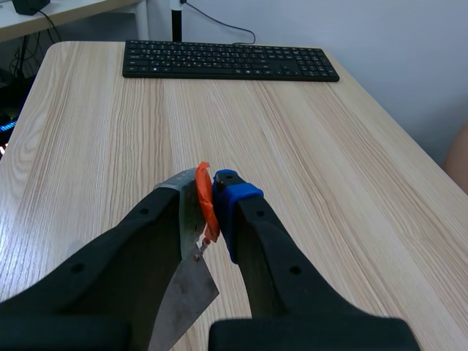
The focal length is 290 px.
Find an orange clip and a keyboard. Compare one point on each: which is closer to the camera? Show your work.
Orange clip: at (202, 177), depth: about 11.7 cm
Keyboard: at (148, 58), depth: about 51.8 cm
Comparison: 11.7 < 51.8
Closer to the camera: orange clip
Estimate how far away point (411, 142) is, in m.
0.464
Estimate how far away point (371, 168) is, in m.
0.408
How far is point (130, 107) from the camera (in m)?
0.438
